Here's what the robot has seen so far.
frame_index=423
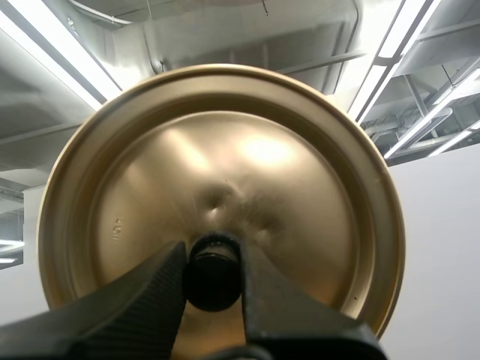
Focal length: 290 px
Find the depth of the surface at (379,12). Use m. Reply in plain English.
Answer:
About 1.92 m from the camera.
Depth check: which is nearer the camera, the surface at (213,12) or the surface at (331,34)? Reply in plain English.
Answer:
The surface at (213,12).
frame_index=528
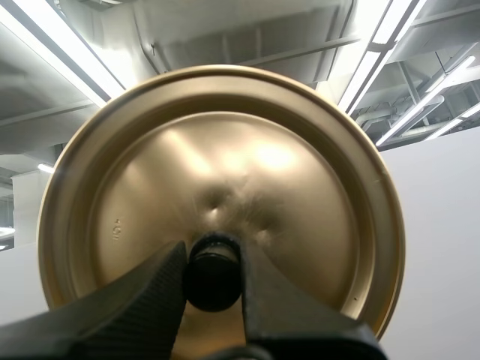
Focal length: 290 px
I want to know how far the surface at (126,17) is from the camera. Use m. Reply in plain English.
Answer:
Approximately 1.80 m.
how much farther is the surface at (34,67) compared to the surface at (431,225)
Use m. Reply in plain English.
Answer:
About 1.41 m further away.
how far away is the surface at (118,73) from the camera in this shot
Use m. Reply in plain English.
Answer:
Depth: 2.08 m.
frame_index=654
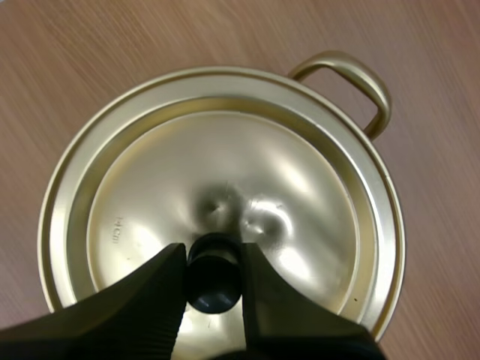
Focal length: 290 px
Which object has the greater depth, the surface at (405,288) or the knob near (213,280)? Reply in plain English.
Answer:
Farther: the surface at (405,288)
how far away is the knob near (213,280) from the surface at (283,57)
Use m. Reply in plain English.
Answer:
Straight line: 0.17 m.
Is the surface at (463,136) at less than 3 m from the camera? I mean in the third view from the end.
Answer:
No.
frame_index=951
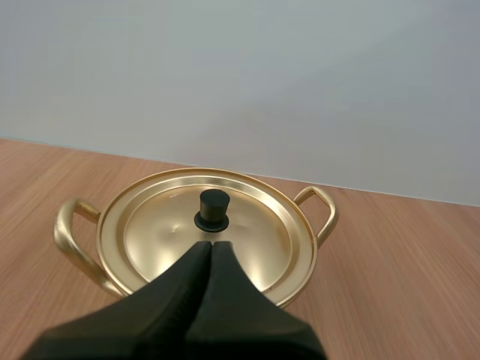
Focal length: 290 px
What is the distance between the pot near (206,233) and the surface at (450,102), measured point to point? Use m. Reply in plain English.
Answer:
Roughly 0.37 m.
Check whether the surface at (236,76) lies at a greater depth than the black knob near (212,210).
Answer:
Yes.
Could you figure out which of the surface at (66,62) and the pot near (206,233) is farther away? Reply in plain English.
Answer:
The surface at (66,62) is the farther one.
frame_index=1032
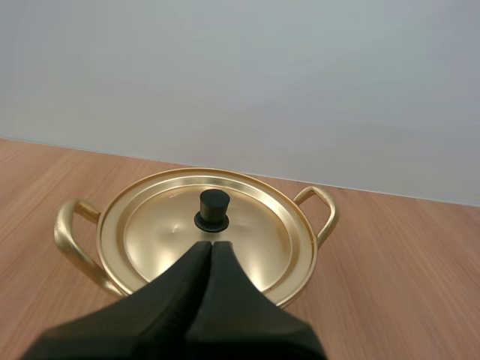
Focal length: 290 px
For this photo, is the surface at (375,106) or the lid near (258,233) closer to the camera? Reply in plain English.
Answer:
The lid near (258,233), by the look of it.
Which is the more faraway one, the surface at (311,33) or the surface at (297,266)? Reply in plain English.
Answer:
I think the surface at (311,33).
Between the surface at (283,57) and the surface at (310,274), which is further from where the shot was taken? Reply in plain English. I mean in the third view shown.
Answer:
I'd go with the surface at (283,57).
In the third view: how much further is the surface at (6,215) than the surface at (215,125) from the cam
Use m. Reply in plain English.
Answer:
Looks like 0.06 m.
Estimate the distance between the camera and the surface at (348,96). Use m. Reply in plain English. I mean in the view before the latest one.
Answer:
Around 0.38 m.
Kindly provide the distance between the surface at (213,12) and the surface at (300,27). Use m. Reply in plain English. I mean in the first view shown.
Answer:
Close to 0.58 m.
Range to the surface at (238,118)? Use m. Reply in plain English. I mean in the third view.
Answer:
Roughly 0.14 m.
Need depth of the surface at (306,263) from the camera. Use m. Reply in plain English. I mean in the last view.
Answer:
Roughly 0.22 m from the viewpoint.
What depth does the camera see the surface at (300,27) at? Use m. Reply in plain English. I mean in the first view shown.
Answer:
It's 1.90 m away.
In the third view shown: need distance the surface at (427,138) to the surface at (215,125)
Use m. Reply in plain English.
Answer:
I get 0.18 m.
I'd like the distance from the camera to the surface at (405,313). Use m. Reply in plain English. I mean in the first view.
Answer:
0.39 m from the camera.
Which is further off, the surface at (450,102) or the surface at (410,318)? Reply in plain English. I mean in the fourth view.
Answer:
Farther: the surface at (450,102)
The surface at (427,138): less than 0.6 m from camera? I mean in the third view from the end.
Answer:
Yes.
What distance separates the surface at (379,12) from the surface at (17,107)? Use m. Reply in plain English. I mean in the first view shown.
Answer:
approx 2.55 m
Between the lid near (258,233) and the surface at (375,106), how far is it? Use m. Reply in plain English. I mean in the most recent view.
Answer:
Close to 0.27 m.
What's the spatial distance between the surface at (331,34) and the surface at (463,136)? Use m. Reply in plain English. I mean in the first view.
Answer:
roughly 3.53 m
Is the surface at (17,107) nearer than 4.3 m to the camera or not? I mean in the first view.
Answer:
Yes.
